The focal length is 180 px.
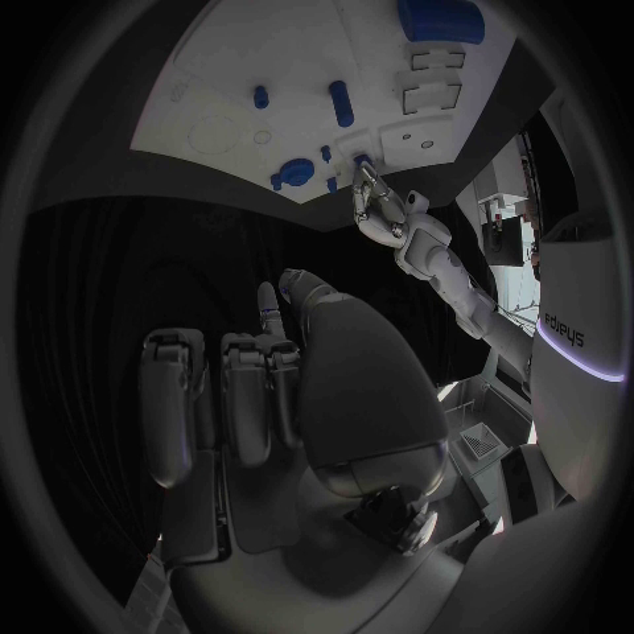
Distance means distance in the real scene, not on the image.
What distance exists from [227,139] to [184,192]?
136 millimetres

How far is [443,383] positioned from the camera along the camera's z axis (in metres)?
1.20

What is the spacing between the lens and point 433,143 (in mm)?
201

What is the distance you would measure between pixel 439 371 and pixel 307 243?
4.205 feet

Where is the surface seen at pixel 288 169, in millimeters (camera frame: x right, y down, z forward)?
(-41, -194, 253)

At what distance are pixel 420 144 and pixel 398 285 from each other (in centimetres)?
94.3

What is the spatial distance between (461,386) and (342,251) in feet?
9.05

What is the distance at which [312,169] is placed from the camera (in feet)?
0.89

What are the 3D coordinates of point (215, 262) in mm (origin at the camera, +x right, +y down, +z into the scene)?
(-400, -179, 652)

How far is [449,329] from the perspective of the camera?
1.16 meters

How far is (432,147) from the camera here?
211 mm

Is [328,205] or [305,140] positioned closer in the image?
[305,140]

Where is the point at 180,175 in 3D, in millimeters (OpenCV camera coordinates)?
(-199, -169, 187)

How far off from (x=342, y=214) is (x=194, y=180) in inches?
21.02

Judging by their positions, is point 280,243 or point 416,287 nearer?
point 280,243

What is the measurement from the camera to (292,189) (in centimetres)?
35.7

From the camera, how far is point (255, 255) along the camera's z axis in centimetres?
79.3

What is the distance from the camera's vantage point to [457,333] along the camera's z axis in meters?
1.16

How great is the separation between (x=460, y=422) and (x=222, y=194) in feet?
12.01

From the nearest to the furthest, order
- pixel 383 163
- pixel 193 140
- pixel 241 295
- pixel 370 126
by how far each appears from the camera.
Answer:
pixel 193 140, pixel 370 126, pixel 383 163, pixel 241 295

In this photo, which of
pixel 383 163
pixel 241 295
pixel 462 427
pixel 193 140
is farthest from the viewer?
pixel 462 427

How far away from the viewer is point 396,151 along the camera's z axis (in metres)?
0.24

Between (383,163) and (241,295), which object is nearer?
(383,163)
